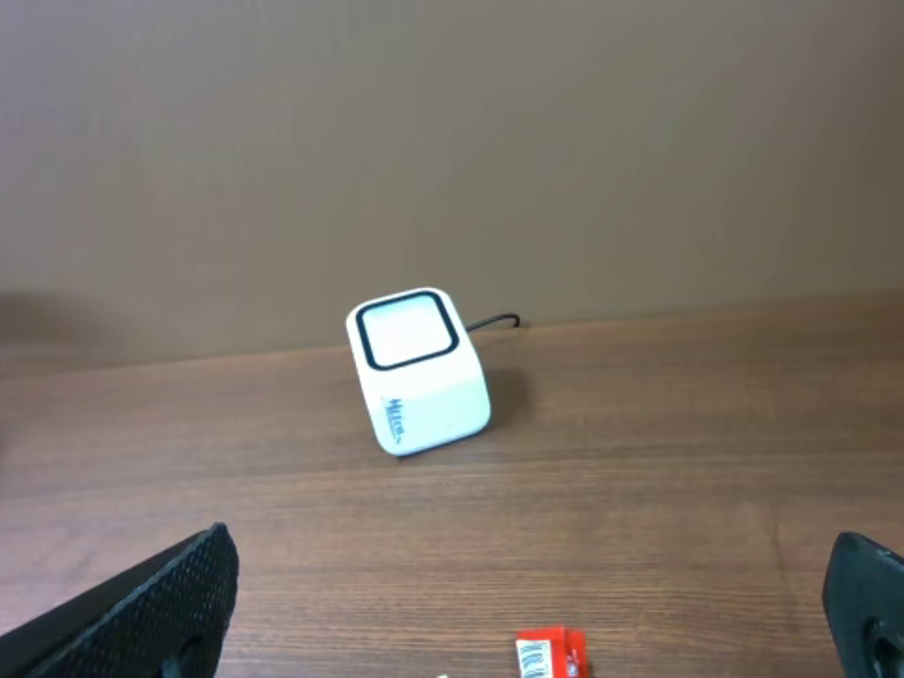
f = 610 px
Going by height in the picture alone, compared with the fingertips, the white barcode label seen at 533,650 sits lower.
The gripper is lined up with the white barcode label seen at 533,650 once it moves 1 mm to the right and 182 mm down.
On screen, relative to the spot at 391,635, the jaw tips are higher.
